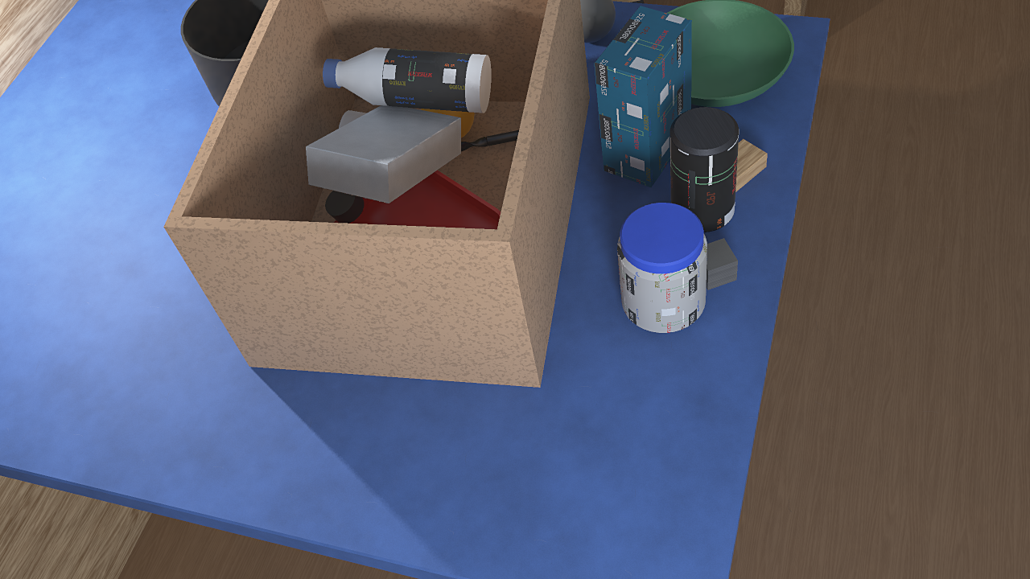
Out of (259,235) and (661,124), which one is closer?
(259,235)

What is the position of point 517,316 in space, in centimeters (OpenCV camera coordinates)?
(0.2, 2.3, 90.6)

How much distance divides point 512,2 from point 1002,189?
1.339 metres

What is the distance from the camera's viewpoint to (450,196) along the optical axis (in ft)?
3.651

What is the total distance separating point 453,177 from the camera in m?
1.176

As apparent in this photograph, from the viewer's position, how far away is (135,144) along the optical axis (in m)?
1.286

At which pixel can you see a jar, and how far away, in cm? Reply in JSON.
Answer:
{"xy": [662, 267], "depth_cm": 93.5}

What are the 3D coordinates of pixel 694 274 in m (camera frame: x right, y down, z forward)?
(0.164, -0.014, 0.953)

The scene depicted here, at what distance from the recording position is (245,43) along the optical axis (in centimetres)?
137.0

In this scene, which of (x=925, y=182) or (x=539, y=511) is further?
(x=925, y=182)

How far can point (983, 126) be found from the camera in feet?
7.056

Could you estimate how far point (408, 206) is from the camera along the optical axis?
3.658 ft

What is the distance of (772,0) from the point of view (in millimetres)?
2473

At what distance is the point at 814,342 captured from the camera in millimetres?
1893

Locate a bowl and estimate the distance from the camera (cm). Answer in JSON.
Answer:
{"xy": [735, 51], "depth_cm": 123.9}

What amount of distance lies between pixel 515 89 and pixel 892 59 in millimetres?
1393

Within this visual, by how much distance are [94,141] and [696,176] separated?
0.759 m

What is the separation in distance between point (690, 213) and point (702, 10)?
38.8 centimetres

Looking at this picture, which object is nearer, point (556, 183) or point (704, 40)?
point (556, 183)
